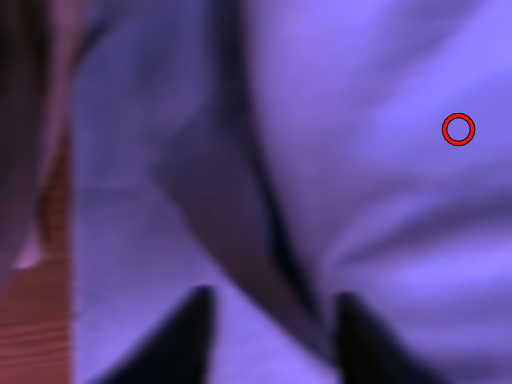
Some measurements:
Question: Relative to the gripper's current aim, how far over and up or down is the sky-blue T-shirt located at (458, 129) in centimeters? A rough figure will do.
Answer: 9 cm to the right; 0 cm up

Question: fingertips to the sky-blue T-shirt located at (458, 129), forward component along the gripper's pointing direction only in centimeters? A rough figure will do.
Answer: 12 cm

